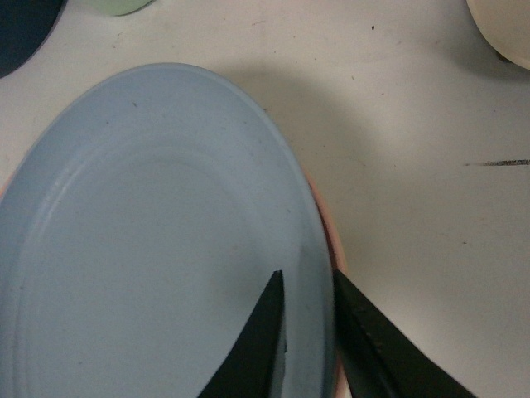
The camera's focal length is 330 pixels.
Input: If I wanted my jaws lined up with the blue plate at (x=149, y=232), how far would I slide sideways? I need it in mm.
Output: The left-right offset of the blue plate at (x=149, y=232) with respect to the end effector is 65 millimetres to the left.
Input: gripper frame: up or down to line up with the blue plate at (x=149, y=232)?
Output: In the end effector's frame, the vertical direction toward the blue plate at (x=149, y=232) is down.
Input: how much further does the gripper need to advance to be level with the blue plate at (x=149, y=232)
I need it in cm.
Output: For the fingertips to be even with the blue plate at (x=149, y=232), the arm must advance 5.6 centimetres.
